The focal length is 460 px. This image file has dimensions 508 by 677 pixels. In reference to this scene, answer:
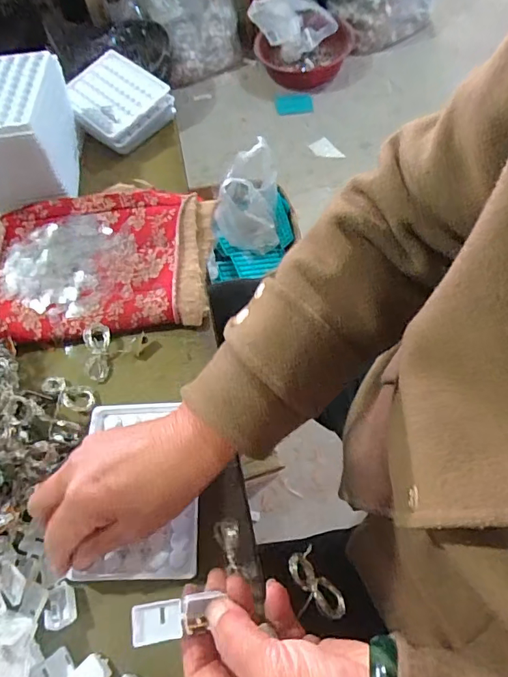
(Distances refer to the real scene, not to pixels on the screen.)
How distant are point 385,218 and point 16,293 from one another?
1.139 feet

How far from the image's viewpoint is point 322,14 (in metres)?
1.637

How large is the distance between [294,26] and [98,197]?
1533 mm

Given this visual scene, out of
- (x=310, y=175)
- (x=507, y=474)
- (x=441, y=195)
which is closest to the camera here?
(x=507, y=474)

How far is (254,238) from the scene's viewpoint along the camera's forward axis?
101.2 centimetres

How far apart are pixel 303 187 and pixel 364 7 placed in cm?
72.9

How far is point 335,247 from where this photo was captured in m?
0.302

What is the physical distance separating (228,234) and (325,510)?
24.78 inches

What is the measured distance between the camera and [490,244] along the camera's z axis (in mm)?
194

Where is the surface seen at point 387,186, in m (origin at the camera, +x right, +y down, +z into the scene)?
(0.084, -0.095, 0.288)

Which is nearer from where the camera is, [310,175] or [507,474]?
[507,474]

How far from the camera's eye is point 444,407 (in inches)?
9.32

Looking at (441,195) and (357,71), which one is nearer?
(441,195)

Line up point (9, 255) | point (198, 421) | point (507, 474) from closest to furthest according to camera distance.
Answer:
point (507, 474), point (198, 421), point (9, 255)

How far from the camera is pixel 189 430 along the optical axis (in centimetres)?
29.0

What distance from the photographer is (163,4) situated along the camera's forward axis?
1589 mm

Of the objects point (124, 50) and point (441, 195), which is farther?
point (124, 50)

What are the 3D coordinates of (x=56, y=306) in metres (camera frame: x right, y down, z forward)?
(-0.187, -0.031, 0.434)

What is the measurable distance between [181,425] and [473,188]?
0.721ft

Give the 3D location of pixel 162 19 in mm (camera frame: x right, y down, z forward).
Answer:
(-317, -1105, 1588)

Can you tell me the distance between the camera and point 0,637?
0.288 m

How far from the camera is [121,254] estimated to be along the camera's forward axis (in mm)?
458

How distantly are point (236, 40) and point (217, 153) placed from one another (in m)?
0.539
